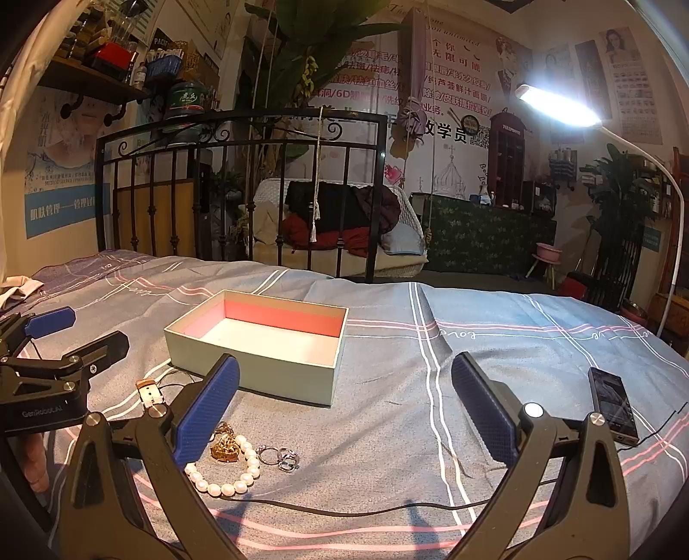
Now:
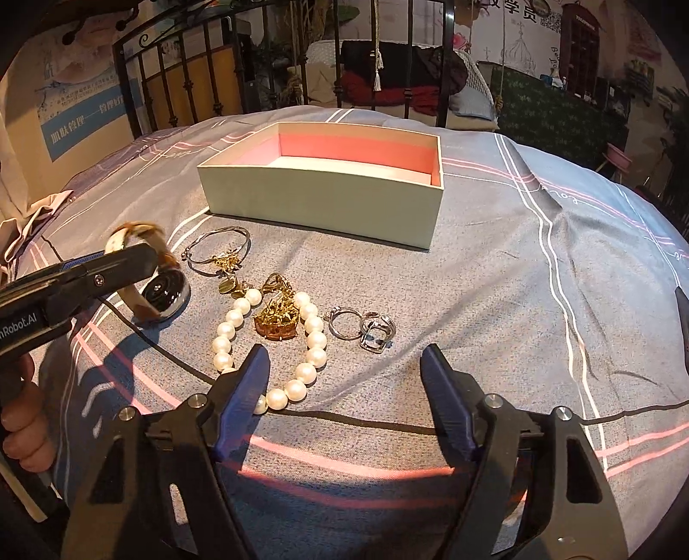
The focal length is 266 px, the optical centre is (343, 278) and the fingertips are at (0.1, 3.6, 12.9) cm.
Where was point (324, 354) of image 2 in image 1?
[258, 470]
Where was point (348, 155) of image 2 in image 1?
[278, 322]
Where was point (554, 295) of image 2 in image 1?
[432, 425]
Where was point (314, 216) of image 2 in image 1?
[249, 382]
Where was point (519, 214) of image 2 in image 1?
[412, 365]
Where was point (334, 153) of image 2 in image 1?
[267, 320]
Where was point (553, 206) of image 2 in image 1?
[446, 350]
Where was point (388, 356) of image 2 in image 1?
[296, 473]
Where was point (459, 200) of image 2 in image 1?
[362, 360]
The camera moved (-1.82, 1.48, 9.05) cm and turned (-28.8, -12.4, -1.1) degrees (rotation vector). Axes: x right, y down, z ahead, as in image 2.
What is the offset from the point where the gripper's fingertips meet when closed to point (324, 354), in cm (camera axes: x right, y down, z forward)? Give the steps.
Match in image 1: (258, 470)
Lens distortion: too large to triangulate
Depth ≈ 12.0 cm
Right of the camera = (x - centre x) · depth / focal length = (324 - 343) · 12.0 / 266 = -0.9 cm
Down from the camera = (y - centre y) · depth / focal length = (354 - 278) · 12.0 / 266 = 3.4 cm
Offset = (right, down, depth) - fingertips = (-0.9, 3.4, 12.0) - (0.1, 3.6, 12.9) = (-1.0, -0.2, -0.9) cm
Between the fingers? yes
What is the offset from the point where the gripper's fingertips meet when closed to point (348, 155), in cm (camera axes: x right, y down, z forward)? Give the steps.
Match in image 1: (278, 322)
Lens distortion: too large to triangulate
Depth ≈ 29.4 cm
Right of the camera ≈ 0.6 cm
Down from the camera ≈ -14.7 cm
Offset = (right, down, depth) - fingertips = (0.6, -14.7, 29.4) - (0.1, 3.6, 12.9) = (0.5, -18.3, 16.5) cm
Between the fingers? no
